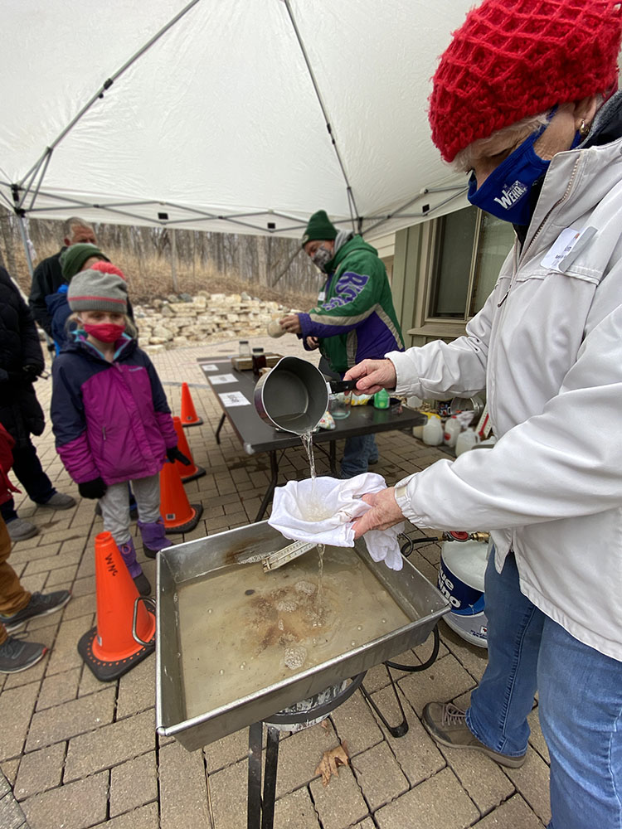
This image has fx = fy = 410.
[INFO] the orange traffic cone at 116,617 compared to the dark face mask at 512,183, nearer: dark face mask
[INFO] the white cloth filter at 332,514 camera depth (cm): 82.4
